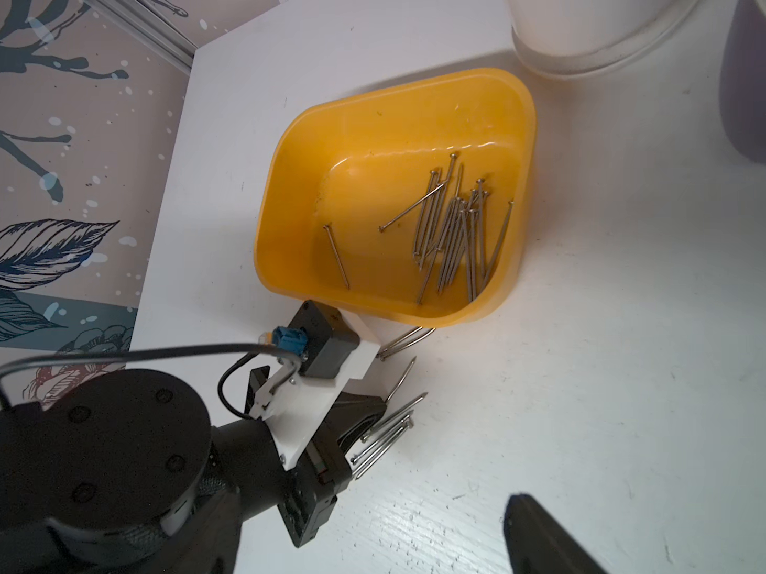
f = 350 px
Counting only the direction the gripper points, the single nail at (337, 257) is ahead of the jaw tips by 0.284 metres.
The horizontal offset in the image from the tool tip to the single nail at (337, 257) is 0.036 metres left.
